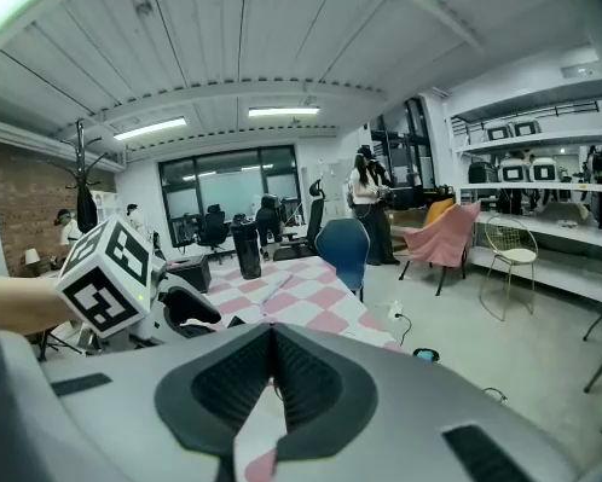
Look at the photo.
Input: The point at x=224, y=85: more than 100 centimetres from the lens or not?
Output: Yep
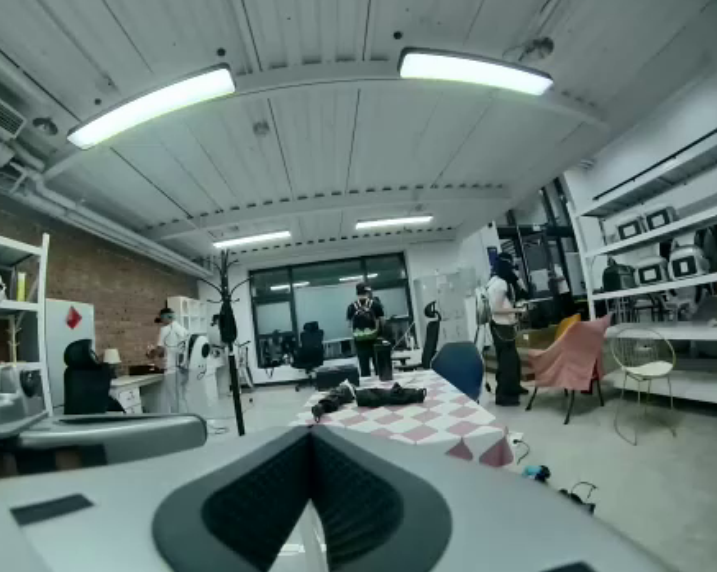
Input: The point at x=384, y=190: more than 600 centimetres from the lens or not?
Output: Nope
